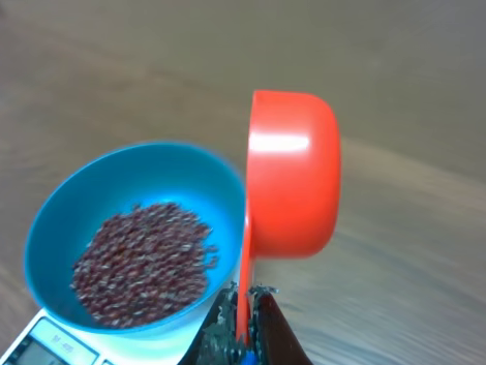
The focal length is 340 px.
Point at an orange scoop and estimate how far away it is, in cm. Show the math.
Position in the image: (294, 153)
Edge pixels: (246, 214), (335, 220)
Size in pixels = sqrt((335 - 246)^2 + (220 - 214)^2) = 89 px
Actual size ≈ 2.7 cm
Distance = focal length * actual size / size in pixels = 340 * 2.7 / 89 = 10.3 cm
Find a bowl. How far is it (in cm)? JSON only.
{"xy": [147, 174], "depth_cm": 32.3}
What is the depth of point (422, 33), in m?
0.333
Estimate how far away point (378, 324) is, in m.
0.301
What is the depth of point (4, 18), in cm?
75.4
